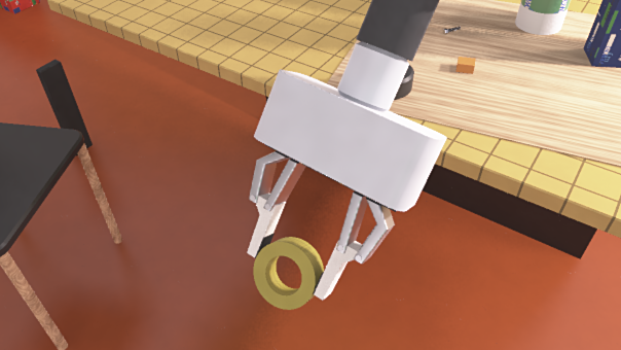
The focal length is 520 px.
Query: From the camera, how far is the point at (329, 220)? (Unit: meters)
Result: Roughly 1.76 meters.
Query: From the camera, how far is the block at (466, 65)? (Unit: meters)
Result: Roughly 0.84 meters.
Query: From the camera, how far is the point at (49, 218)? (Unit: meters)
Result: Roughly 1.76 meters.
